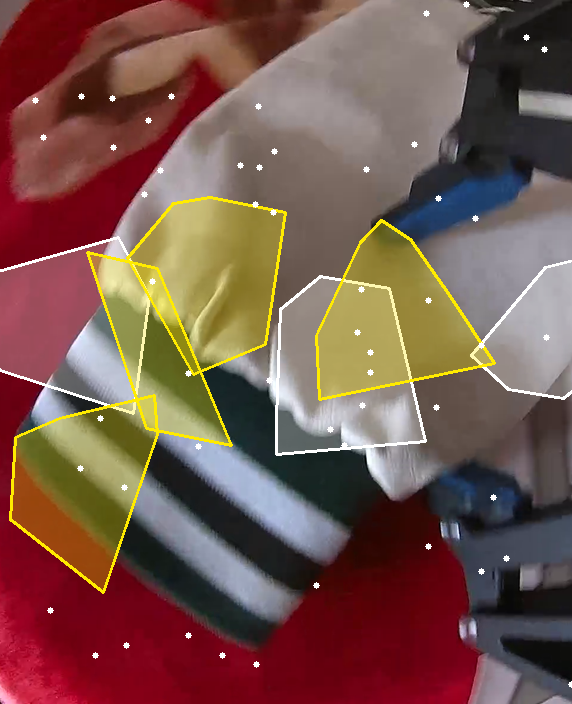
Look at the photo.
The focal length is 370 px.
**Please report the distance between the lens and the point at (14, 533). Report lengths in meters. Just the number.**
0.111

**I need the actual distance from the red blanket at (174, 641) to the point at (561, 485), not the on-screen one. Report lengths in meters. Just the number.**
0.162

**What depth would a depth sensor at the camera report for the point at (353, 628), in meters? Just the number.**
0.103

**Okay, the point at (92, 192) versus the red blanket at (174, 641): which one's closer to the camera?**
red blanket at (174, 641)

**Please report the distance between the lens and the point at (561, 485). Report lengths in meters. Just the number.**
0.105

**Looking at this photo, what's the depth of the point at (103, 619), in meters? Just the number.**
0.106

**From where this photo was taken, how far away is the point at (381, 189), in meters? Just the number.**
0.107

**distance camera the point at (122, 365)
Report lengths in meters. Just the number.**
0.097

